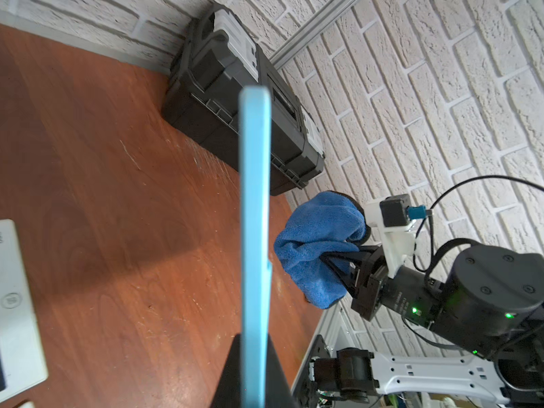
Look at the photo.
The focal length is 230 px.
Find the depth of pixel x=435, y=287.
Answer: approx. 27.7 cm
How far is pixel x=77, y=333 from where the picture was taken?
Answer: approx. 23.2 cm
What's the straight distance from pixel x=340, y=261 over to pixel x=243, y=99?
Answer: approx. 34.1 cm
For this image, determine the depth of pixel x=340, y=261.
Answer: approx. 35.8 cm
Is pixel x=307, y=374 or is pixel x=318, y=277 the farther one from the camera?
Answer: pixel x=307, y=374
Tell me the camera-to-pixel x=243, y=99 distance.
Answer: approx. 5.3 cm
